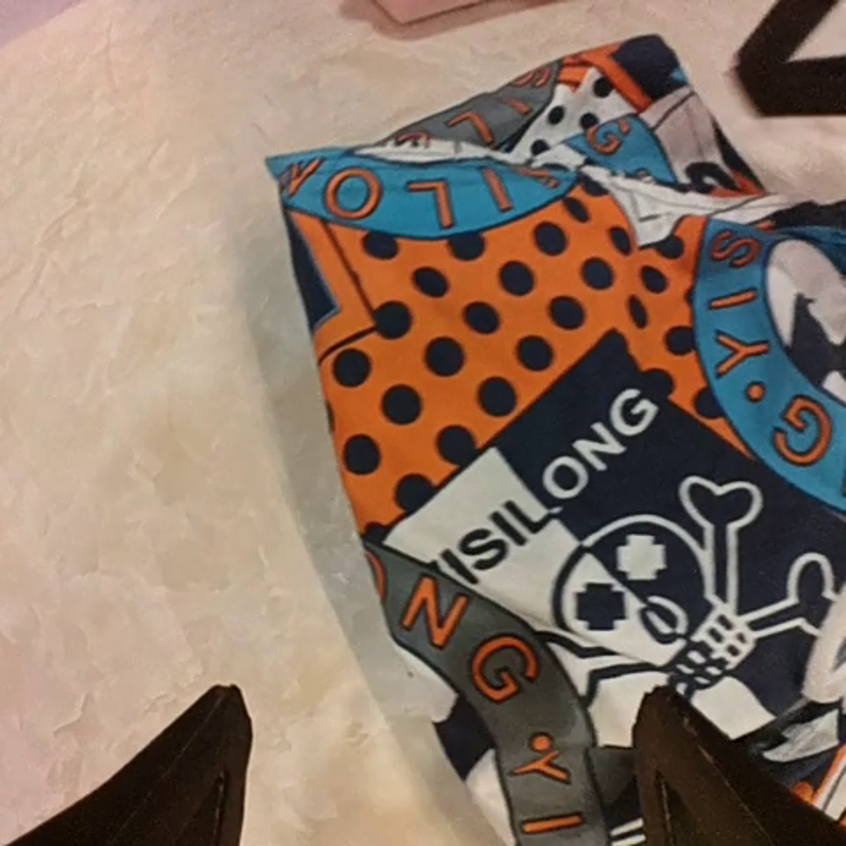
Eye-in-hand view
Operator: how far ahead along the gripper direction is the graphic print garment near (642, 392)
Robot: About 0.116 metres along the axis.
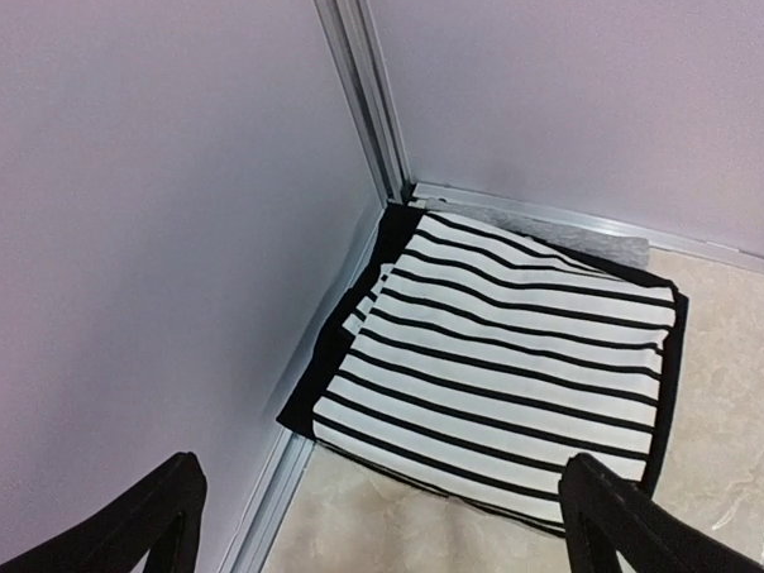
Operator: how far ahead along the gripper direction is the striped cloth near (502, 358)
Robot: About 0.166 metres along the axis.
